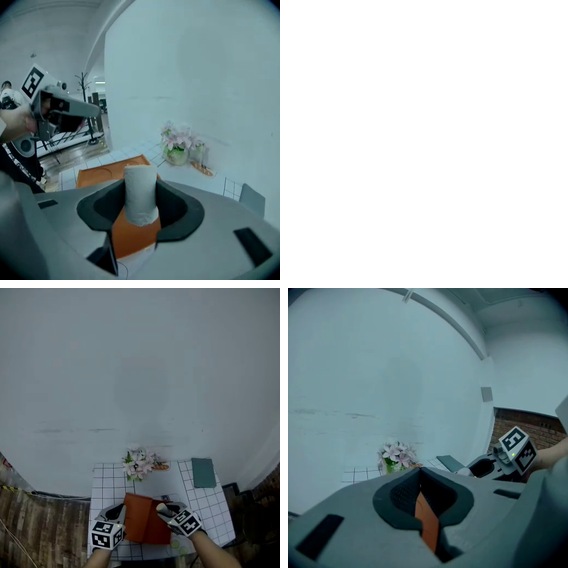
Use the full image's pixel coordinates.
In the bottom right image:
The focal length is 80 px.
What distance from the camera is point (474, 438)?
1142mm

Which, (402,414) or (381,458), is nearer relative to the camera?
(381,458)

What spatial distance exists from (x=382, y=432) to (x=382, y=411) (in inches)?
4.30

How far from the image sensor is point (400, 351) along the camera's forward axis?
1.139ft

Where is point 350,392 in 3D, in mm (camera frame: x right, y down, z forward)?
(-345, -161, 259)

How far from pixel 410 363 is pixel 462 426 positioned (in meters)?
0.734

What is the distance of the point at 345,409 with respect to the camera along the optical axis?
0.854 feet

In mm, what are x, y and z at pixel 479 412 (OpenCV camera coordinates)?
(719, -215, 1075)

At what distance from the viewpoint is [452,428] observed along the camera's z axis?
2.451 feet

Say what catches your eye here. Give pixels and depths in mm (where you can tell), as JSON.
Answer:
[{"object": "drawer", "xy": [427, 520]}, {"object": "flowers", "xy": [397, 454], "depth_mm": 300}]

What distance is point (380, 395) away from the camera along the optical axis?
1.153ft

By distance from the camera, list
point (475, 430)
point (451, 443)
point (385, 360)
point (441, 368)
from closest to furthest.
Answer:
point (385, 360) → point (441, 368) → point (451, 443) → point (475, 430)

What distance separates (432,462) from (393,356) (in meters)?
0.731

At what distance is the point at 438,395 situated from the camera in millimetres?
574

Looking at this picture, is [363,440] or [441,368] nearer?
[363,440]

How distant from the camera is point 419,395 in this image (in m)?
0.480

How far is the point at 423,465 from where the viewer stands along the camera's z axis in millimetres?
541

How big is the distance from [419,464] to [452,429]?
424mm
